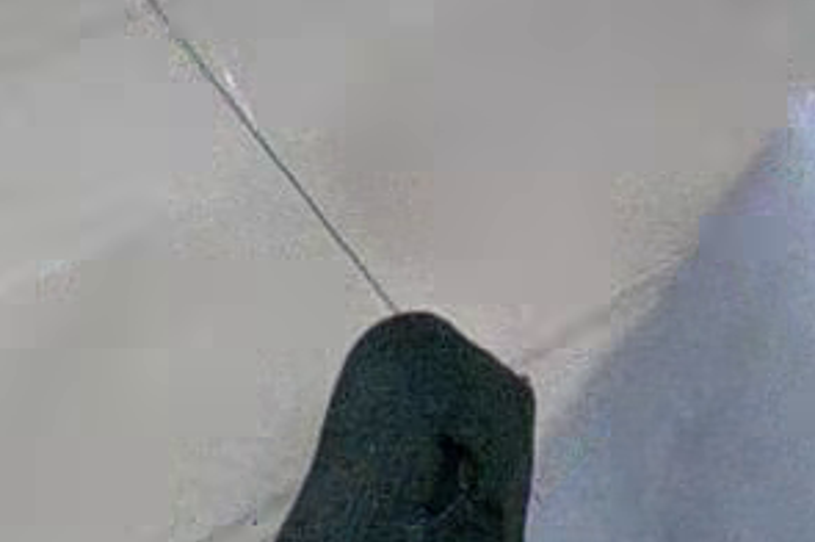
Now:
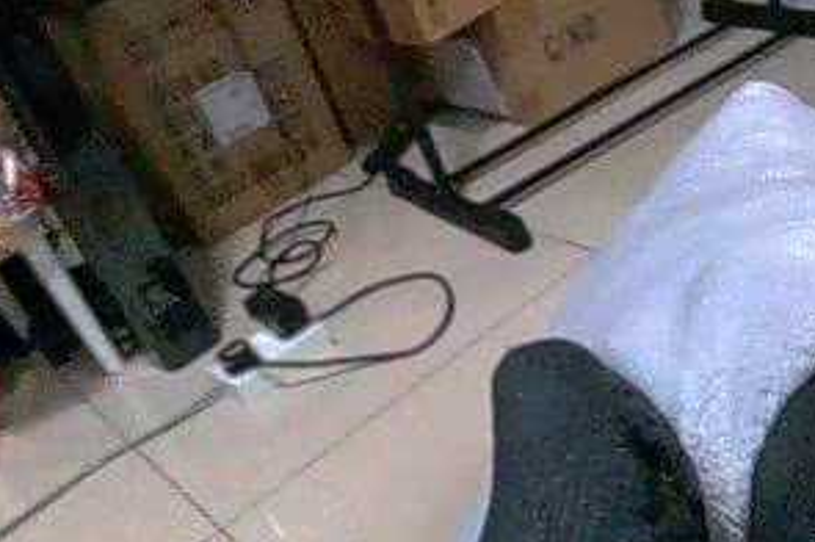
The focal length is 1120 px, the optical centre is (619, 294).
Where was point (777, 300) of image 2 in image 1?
out of view
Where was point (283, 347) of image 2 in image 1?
out of view
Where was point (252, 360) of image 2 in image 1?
out of view
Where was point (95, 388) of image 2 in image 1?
out of view
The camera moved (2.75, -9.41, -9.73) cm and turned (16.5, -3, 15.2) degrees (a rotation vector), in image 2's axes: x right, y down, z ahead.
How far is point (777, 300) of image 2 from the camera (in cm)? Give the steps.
In image 1: out of view, so can't triangulate
Estimated depth ≈ 9.0 cm
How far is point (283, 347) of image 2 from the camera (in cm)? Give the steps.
In image 1: out of view, so can't triangulate
Estimated depth ≈ 132.6 cm
